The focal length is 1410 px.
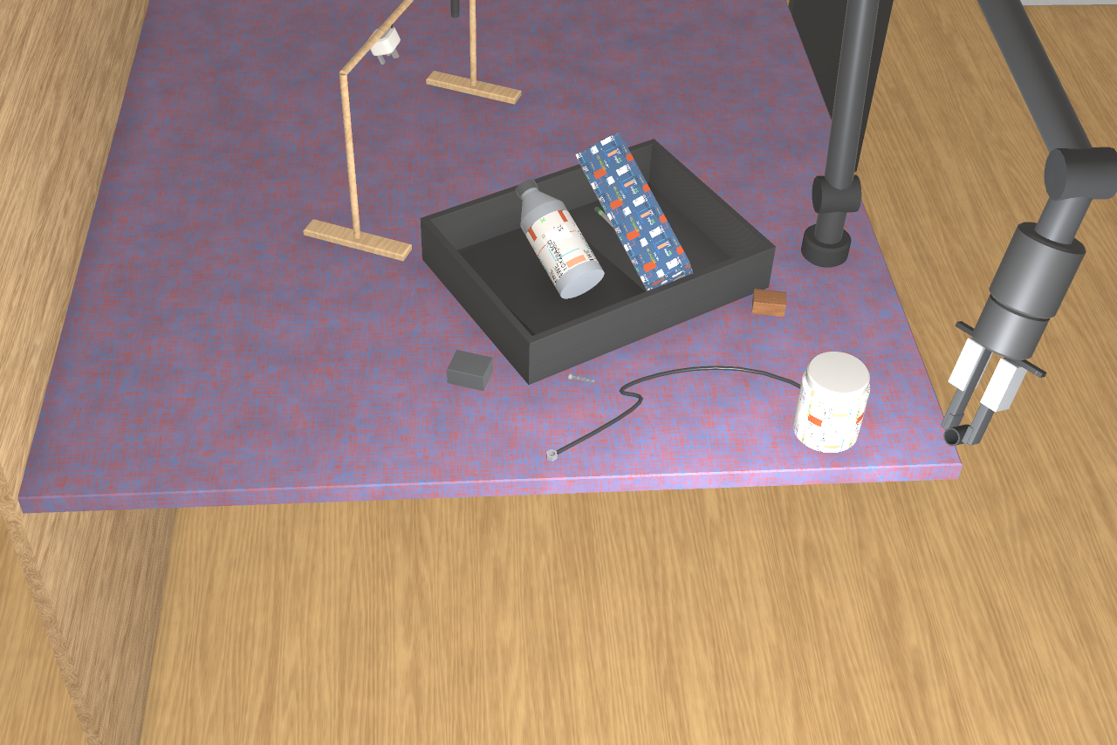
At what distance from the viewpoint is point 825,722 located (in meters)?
2.361

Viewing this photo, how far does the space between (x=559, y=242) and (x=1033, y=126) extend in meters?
2.216

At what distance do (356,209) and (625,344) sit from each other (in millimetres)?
437

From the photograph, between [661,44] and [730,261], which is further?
[661,44]

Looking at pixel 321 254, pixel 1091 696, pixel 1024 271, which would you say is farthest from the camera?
pixel 1091 696

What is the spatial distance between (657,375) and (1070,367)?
1492 mm

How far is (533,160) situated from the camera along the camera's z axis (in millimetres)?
2223

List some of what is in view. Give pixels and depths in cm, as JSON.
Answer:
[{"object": "bottle", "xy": [558, 242], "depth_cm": 189.9}, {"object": "block", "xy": [769, 303], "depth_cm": 195.7}]

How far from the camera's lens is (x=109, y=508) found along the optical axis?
171.5cm

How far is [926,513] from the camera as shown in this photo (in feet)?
8.865

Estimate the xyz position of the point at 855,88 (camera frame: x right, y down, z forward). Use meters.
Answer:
(0.398, -0.381, 1.888)

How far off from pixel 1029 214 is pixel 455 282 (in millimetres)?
1946

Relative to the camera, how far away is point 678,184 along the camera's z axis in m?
2.110

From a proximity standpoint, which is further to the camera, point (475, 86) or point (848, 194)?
point (475, 86)

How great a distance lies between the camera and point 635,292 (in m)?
1.953

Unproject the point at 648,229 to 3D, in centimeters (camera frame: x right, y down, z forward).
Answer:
(12.2, -19.3, 190.8)

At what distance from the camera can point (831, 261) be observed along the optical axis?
80.28 inches

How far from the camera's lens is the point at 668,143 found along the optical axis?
7.438 ft
